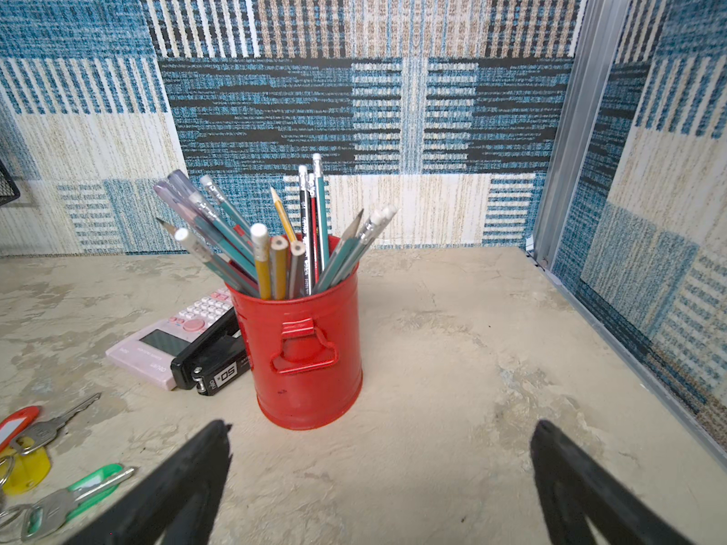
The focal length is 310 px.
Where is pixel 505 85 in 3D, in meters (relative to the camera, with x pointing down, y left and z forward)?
(-0.244, -0.198, 0.412)

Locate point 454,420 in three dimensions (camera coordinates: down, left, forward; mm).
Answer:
(111, -73, 243)

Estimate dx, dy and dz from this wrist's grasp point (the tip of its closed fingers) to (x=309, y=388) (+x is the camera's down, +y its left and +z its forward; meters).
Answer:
(0.028, 0.042, 0.127)

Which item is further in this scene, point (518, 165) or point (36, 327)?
point (518, 165)

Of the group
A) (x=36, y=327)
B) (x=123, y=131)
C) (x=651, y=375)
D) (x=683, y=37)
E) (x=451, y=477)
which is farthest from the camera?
(x=123, y=131)

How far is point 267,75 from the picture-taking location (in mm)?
417

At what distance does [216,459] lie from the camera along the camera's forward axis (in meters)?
0.092

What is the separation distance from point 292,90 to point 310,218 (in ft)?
0.869

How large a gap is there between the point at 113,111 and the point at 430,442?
55.3cm

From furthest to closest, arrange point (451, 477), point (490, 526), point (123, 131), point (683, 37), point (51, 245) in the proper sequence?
point (51, 245), point (123, 131), point (683, 37), point (451, 477), point (490, 526)

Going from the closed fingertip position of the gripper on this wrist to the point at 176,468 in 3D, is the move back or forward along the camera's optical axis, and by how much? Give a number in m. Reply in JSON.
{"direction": "back", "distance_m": 0.018}

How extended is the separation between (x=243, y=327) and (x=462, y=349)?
8.20 inches

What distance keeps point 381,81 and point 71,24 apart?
0.385 meters

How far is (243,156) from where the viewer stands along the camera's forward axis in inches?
18.33

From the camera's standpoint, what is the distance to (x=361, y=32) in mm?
392

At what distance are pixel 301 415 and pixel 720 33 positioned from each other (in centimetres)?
46.2

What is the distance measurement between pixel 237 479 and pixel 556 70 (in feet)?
1.821

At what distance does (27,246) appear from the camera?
528 mm

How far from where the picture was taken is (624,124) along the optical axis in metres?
0.349

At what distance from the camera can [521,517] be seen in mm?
187

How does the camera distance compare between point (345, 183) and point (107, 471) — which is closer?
point (107, 471)

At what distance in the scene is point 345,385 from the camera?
0.239 meters

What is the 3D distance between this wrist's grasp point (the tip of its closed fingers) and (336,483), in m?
0.144

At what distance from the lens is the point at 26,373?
0.304 metres

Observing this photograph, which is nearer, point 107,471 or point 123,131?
point 107,471

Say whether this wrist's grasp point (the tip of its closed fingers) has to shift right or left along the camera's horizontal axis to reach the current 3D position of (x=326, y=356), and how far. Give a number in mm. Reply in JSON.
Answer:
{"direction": "left", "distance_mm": 29}

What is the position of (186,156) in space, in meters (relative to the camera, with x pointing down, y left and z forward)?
(-0.160, 0.259, 0.466)
